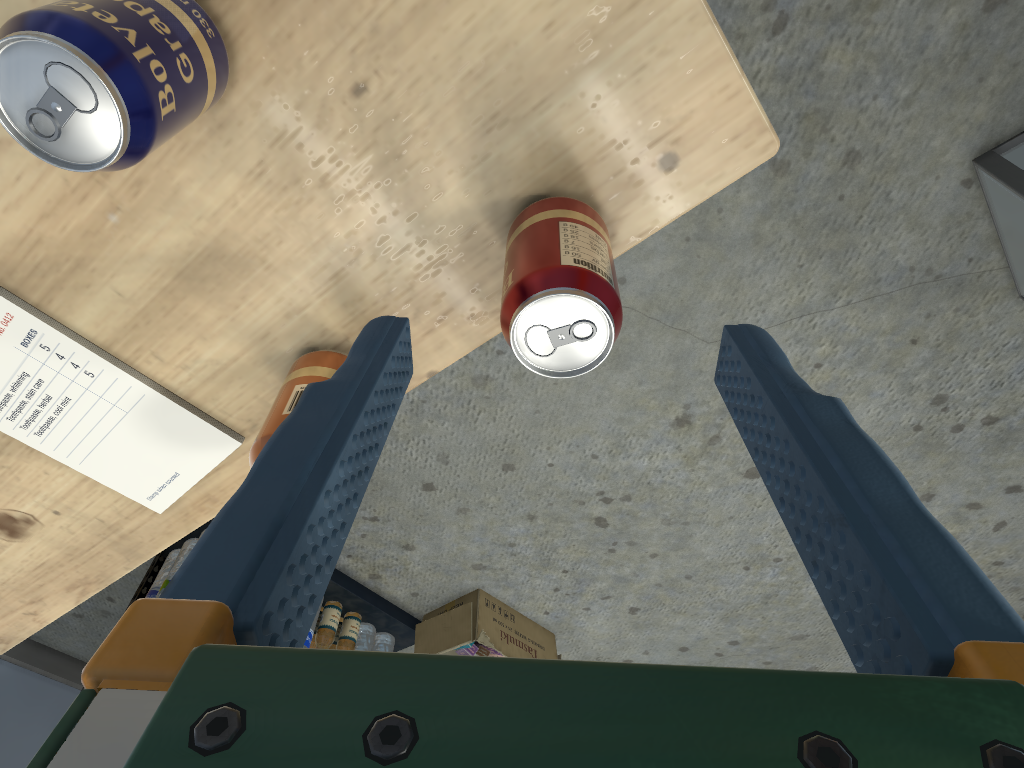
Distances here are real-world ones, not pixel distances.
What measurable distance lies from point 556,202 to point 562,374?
11.0 centimetres

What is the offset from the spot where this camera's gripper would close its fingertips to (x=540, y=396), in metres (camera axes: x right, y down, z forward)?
(0.060, 0.042, 1.464)

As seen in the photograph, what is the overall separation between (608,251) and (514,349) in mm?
84

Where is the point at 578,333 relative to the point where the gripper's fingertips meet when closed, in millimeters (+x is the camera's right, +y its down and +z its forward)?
(21, -17, 163)

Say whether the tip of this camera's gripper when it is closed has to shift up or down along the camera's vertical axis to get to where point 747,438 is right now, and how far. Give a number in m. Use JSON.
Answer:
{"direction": "down", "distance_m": 0.022}

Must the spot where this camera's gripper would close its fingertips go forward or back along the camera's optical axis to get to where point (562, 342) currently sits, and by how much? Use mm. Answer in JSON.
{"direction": "forward", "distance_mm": 165}

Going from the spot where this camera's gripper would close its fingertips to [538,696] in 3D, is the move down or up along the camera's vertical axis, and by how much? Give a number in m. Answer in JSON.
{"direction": "down", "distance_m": 0.038}

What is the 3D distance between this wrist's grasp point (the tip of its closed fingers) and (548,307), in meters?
0.156

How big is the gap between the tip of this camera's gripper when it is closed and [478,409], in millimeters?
1507

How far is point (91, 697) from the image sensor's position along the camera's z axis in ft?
0.220

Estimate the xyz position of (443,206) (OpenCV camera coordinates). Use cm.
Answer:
(-4.4, -11.5, 40.6)

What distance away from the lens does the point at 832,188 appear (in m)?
1.253

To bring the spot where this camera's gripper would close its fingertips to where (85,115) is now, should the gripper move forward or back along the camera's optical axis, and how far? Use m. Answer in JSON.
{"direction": "forward", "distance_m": 0.099}

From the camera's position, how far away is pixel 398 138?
1.244 feet

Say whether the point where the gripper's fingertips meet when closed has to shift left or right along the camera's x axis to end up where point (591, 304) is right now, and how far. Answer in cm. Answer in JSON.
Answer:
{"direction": "right", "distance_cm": 2.7}

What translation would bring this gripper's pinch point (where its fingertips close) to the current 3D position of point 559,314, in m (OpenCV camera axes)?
(0.011, -0.026, 0.155)

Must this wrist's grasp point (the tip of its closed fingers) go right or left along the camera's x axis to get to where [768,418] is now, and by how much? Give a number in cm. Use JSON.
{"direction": "right", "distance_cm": 3.8}

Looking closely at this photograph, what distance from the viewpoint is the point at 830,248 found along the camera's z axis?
1.336 meters

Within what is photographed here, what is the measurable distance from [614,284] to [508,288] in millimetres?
56

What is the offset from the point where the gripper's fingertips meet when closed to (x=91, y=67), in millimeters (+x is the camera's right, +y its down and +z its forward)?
(-183, -118, 85)
